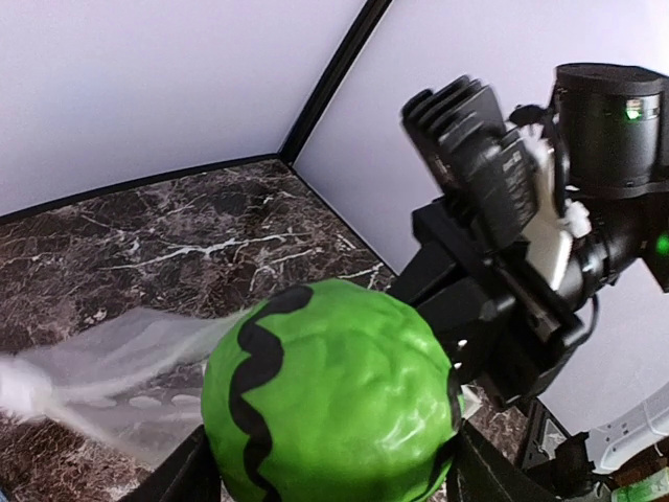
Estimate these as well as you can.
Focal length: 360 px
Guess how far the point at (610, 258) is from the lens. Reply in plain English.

Roughly 14.8cm.

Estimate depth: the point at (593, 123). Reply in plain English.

About 12.5cm.

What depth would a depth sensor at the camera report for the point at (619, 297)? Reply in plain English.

Somewhere near 47.2cm.

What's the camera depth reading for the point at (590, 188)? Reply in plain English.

I'd say 14.2cm.

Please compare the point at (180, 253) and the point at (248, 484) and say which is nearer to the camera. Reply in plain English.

The point at (248, 484), I think.

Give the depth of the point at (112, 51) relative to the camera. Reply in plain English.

I'd estimate 31.6cm.

